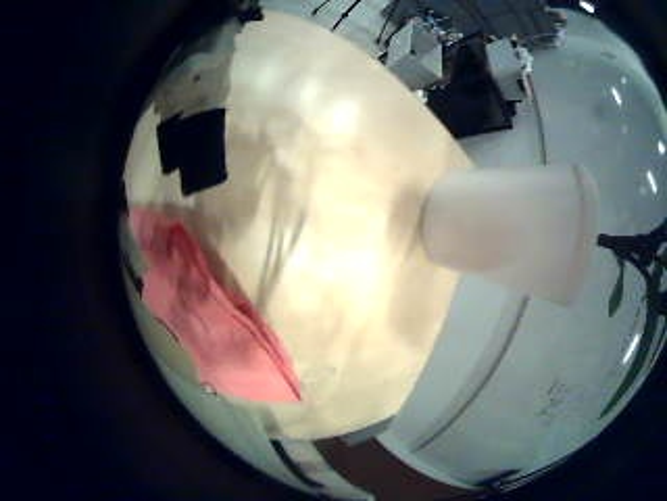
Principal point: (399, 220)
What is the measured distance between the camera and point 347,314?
0.166m

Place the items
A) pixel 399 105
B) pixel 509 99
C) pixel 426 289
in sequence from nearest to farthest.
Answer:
pixel 399 105 → pixel 426 289 → pixel 509 99

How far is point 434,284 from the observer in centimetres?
27.6

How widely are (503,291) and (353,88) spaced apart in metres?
0.825

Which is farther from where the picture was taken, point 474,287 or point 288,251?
point 474,287

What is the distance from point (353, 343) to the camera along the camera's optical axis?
173mm

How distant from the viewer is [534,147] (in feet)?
2.106

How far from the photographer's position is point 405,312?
23.3 centimetres

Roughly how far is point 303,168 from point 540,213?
22.2 cm

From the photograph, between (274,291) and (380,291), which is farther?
(380,291)

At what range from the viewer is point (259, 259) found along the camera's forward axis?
0.342ft

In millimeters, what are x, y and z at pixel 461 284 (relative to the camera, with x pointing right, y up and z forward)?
(307, -323, 721)

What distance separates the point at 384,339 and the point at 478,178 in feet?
0.898

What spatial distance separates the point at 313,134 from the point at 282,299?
0.160 m

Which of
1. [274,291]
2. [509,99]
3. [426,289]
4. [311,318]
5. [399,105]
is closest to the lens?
[274,291]

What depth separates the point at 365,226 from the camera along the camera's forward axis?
172 mm

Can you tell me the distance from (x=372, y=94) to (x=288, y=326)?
0.276m

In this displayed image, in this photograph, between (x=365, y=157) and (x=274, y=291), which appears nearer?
(x=274, y=291)

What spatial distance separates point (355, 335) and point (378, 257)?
0.370ft

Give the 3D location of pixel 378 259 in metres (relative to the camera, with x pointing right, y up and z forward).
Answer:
(-0.027, -0.048, 0.188)

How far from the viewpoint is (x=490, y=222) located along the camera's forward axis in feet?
0.500

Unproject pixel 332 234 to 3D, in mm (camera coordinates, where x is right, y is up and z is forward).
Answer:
(-68, -14, 148)

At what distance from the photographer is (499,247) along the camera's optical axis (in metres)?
0.146
